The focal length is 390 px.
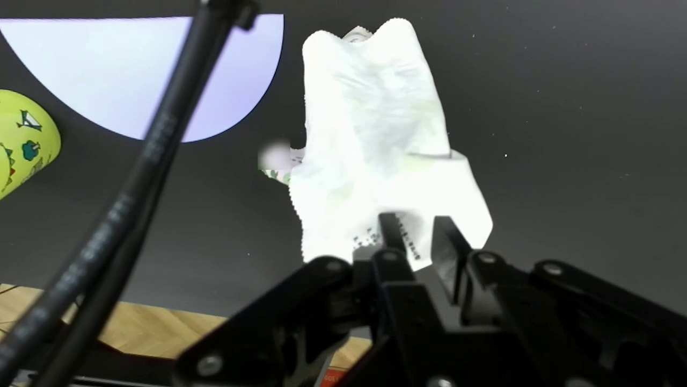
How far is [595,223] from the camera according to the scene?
0.466 m

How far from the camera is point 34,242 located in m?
0.493

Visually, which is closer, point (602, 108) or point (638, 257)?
point (602, 108)

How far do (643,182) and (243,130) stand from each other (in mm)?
438

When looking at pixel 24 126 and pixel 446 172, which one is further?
pixel 24 126

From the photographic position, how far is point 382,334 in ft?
0.335

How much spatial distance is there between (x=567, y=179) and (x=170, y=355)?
6.324 feet

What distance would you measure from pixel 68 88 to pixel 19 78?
0.045 m

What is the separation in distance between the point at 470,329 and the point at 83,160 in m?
0.464

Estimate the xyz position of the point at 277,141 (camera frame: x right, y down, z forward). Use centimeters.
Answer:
(-7.2, -5.7, 41.4)

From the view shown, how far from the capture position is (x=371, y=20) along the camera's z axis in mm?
349

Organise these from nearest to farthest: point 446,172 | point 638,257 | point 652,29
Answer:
point 446,172 → point 652,29 → point 638,257

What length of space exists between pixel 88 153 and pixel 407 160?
39.0cm

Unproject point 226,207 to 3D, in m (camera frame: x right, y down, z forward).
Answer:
(-0.139, 0.014, 0.462)

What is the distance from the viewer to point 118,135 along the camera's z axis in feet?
1.356

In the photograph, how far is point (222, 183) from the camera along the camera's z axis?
443mm

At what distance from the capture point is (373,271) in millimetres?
123

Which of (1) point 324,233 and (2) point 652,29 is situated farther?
(2) point 652,29

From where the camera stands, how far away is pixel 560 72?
371 mm

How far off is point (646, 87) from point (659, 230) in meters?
0.193

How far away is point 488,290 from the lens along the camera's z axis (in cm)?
10.6

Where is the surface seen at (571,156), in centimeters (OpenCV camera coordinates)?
(24.0, -4.2, 41.8)

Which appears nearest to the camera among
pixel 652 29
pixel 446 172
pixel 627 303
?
pixel 627 303
